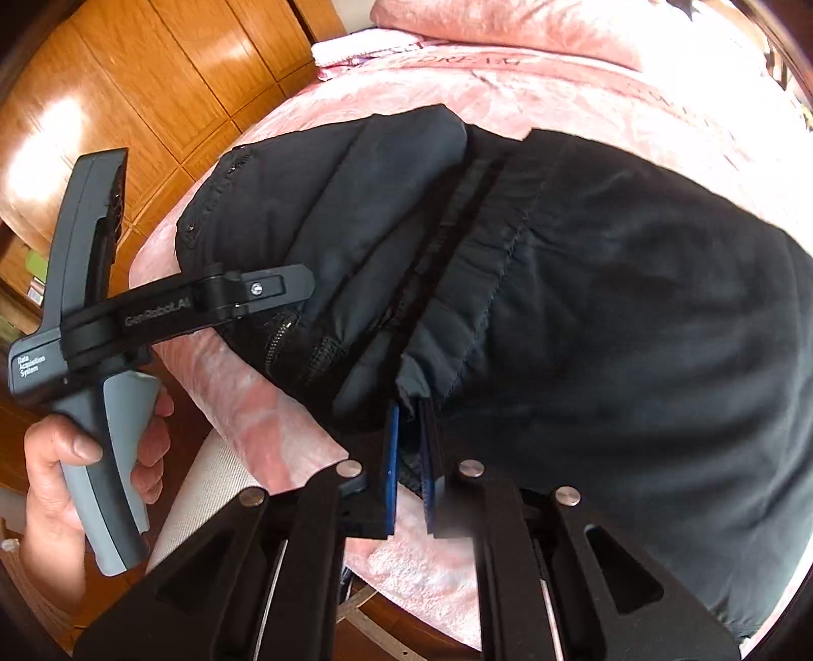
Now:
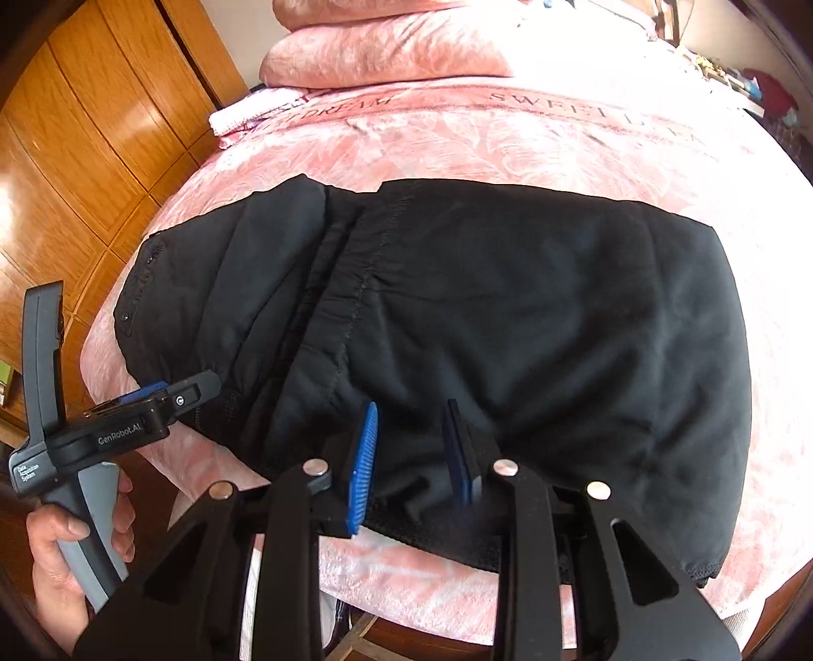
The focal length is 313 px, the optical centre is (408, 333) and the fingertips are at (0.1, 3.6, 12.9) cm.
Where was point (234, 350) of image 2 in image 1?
[337, 281]
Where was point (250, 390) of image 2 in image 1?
[352, 341]
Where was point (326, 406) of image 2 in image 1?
[453, 378]
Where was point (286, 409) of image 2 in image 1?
[405, 372]
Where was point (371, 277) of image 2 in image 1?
[526, 229]
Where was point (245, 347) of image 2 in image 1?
[353, 282]
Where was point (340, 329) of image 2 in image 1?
[482, 285]
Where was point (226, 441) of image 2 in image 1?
[302, 398]
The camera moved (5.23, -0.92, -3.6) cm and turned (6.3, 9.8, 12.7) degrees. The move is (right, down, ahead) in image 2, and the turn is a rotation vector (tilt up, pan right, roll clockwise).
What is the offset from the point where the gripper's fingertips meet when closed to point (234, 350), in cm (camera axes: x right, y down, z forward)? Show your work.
In image 1: (337, 281)
Lens distortion: too large to triangulate
Depth by eye ≈ 19.8 cm
Right of the camera ≈ -12.4 cm
Down from the camera ≈ 1.2 cm
From the fingertips = (right, down, depth) − fingertips = (-12.4, 1.2, 19.8) − (0.1, 3.6, 12.9) = (-12.5, -2.4, 6.9) cm
Between the fingers? no
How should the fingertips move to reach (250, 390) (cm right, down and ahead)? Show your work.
In image 1: (352, 341)
Lens distortion: too large to triangulate
Depth by eye ≈ 18.4 cm
Right of the camera ≈ -10.3 cm
Down from the camera ≈ 3.7 cm
From the fingertips = (right, down, depth) − fingertips = (-10.3, 3.7, 18.4) − (0.1, 3.6, 12.9) = (-10.4, 0.1, 5.5) cm
Between the fingers? no
